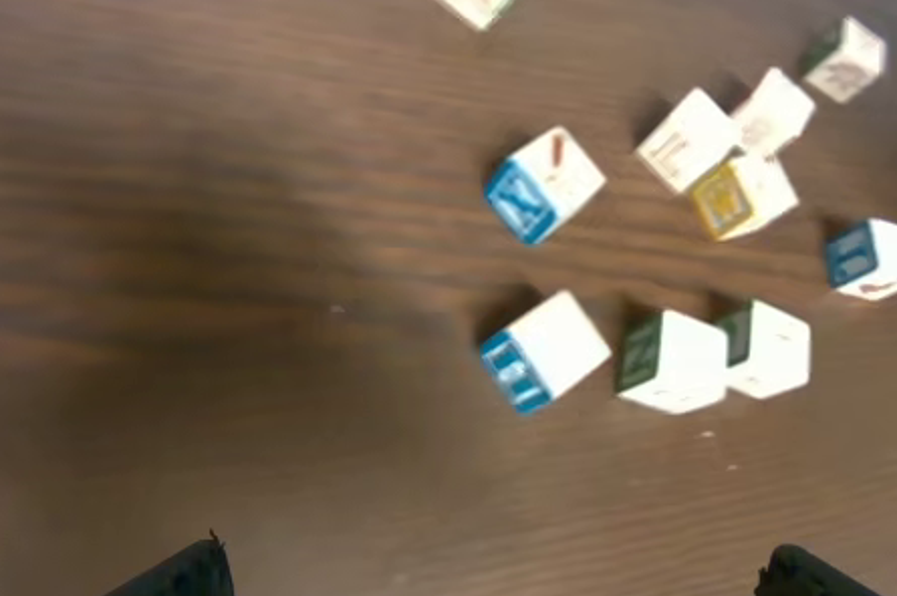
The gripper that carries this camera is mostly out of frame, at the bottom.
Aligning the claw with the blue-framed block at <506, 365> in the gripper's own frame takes 0.005 metres right and 0.038 metres down.
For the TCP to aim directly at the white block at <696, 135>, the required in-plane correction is 0.092 metres right and 0.029 metres up.
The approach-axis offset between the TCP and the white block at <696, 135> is 0.243 metres.
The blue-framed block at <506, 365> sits 0.147 metres from the gripper's fingertips.
